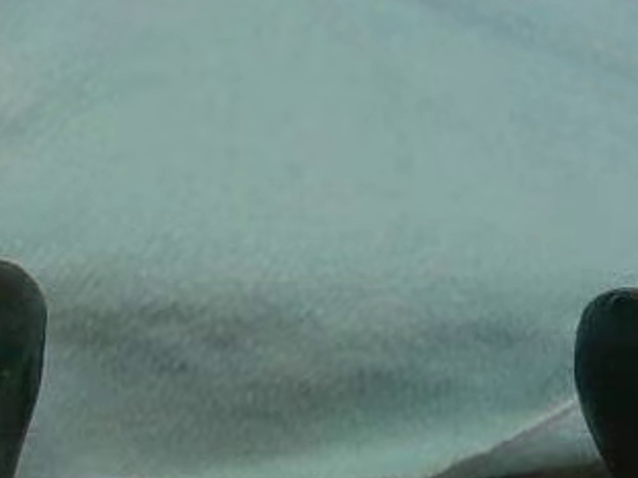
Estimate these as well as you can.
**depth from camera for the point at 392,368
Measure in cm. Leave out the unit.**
20.3

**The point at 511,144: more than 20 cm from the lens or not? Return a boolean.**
True

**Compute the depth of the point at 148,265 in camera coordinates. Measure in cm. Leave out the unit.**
19.6

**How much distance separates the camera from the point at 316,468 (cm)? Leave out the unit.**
20.0

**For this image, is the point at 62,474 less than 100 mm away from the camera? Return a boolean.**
False

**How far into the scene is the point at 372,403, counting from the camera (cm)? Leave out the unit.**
20.2

